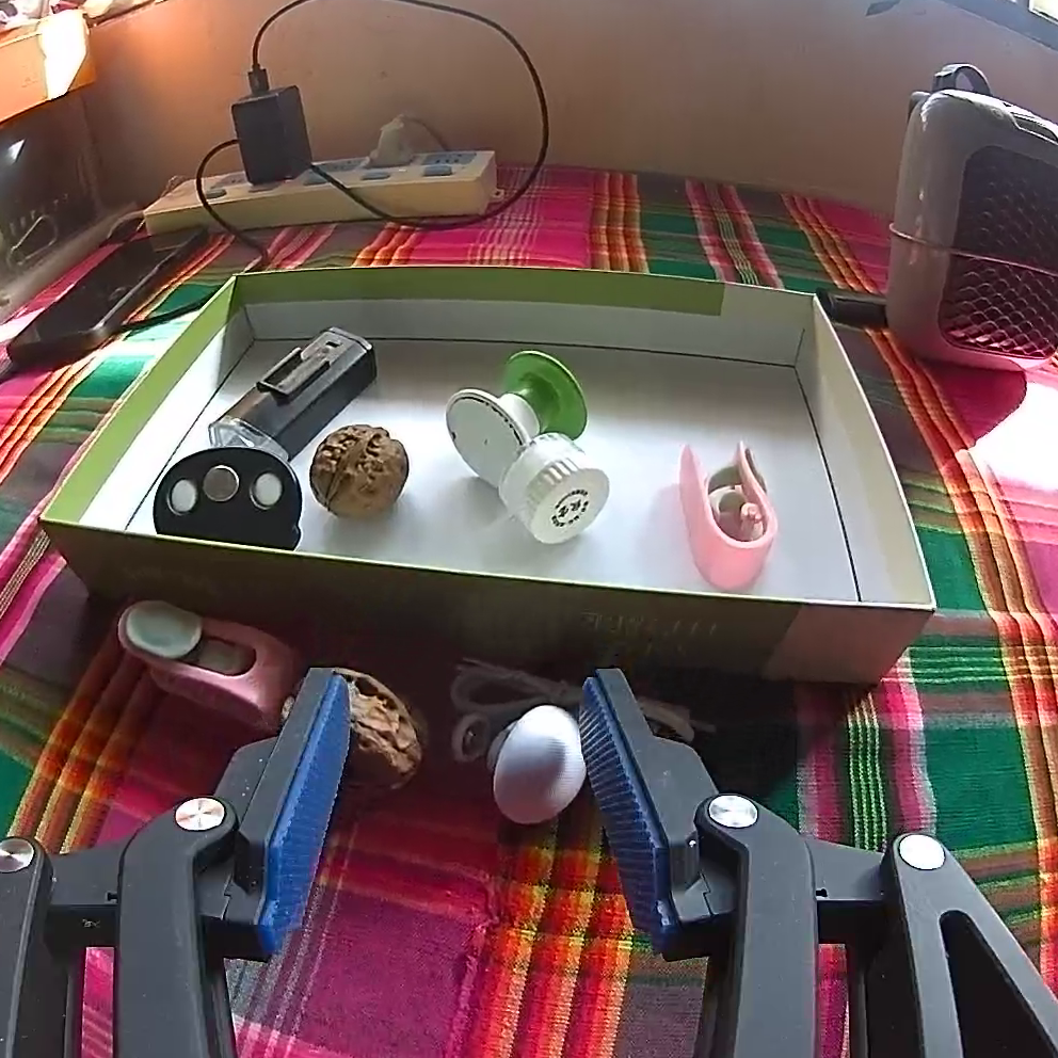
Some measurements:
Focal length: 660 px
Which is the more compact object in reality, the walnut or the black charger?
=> walnut
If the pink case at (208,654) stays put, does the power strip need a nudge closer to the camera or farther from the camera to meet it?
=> closer
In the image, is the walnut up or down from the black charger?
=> down
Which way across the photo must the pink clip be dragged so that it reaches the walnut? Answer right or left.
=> left
